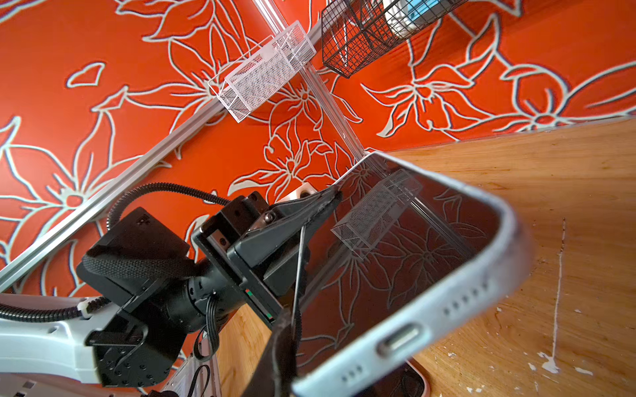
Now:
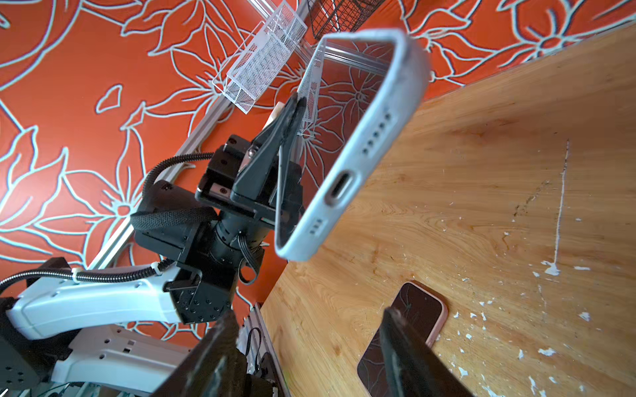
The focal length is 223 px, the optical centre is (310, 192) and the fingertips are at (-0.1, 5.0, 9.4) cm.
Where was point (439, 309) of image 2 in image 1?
[421, 387]
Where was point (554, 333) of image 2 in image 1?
out of view
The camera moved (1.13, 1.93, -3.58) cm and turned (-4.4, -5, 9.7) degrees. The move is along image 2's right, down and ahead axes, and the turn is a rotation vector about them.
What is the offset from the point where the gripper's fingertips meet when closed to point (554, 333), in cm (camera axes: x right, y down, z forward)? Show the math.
Match in image 1: out of view, so can't triangulate
Estimated depth ≈ 20.9 cm
Right of the camera ≈ 22.9 cm
Down from the camera ≈ 12.5 cm
Offset = (right, down, depth) − fingertips = (22.9, 12.5, 20.9) − (-0.1, 5.0, 9.4) = (23.0, 7.5, 11.5) cm
Would the fingertips close on that exact spot? no
